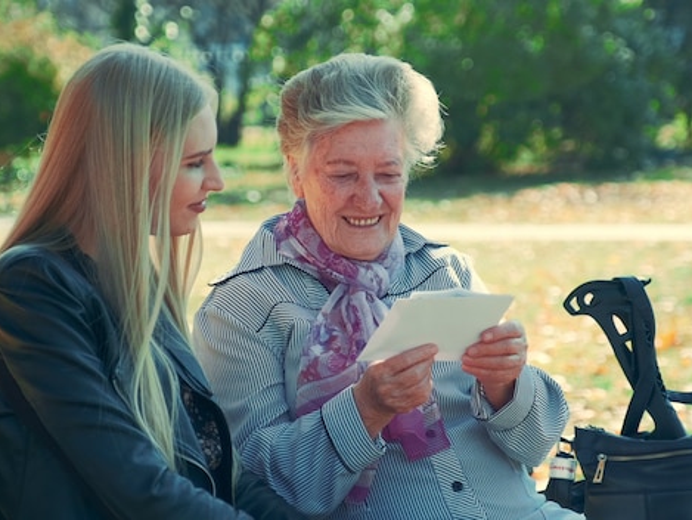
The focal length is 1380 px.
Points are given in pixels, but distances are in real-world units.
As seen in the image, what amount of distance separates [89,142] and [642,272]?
9.23m

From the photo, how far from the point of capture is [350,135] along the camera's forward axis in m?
3.02

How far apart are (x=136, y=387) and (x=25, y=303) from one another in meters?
0.24

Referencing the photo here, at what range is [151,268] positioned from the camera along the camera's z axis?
2559 mm

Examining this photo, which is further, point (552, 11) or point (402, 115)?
point (552, 11)

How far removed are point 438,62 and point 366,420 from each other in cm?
1889

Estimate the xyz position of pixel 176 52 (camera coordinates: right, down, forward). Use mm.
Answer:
(-3431, -4192, 27798)

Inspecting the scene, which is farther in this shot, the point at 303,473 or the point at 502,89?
the point at 502,89

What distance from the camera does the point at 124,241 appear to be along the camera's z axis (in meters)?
2.47

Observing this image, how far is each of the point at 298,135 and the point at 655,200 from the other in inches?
592

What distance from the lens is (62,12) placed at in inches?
1434

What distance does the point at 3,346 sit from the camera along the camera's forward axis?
230 centimetres

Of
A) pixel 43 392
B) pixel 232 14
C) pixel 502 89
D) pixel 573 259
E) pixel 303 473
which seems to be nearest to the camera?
pixel 43 392

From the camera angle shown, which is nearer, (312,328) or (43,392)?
(43,392)

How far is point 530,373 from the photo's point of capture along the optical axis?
2992 millimetres

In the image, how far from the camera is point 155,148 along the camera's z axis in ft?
8.28

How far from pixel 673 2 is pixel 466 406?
76.4 ft

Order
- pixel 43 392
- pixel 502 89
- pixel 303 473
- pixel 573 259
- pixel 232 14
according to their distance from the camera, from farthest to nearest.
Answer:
pixel 232 14 → pixel 502 89 → pixel 573 259 → pixel 303 473 → pixel 43 392

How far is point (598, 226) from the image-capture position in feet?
48.7

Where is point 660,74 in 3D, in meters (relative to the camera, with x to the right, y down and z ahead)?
(5.34, -3.15, 23.42)

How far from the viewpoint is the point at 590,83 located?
71.4ft

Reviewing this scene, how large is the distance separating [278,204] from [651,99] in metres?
7.63

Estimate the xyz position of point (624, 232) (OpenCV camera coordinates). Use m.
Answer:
(2.86, -0.28, 14.14)
